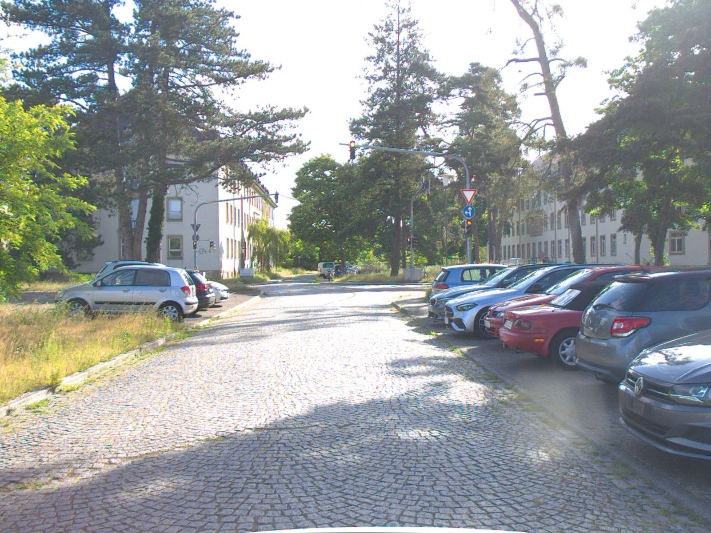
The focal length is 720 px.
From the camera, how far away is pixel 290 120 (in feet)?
132

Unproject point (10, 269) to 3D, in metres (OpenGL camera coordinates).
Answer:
(-8.29, -0.07, -17.30)

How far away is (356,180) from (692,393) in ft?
235

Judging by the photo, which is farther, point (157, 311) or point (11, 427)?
point (157, 311)

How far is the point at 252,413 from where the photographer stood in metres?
7.62

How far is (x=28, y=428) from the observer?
23.4 ft

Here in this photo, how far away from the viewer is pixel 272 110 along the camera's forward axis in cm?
4043

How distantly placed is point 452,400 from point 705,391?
337cm

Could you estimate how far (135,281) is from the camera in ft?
63.6

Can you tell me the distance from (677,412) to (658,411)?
1.16 ft

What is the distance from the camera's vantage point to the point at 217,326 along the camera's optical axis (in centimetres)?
1886

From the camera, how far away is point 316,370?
10389mm

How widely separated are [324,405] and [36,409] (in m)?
3.40

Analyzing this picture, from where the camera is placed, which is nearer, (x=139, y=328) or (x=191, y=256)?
(x=139, y=328)

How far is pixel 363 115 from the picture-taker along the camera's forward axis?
212ft

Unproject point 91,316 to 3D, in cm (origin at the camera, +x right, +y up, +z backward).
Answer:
(-648, -117, -1762)

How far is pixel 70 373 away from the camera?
10.3 meters

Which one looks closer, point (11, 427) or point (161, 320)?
point (11, 427)

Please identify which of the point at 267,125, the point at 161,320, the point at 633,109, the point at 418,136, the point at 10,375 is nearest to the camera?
the point at 10,375

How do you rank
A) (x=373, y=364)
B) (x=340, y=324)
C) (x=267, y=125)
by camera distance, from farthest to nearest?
(x=267, y=125)
(x=340, y=324)
(x=373, y=364)

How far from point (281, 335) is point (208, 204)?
54.5 m

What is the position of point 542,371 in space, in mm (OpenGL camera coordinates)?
(2701, -1457, -10371)

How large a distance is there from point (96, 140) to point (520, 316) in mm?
33184
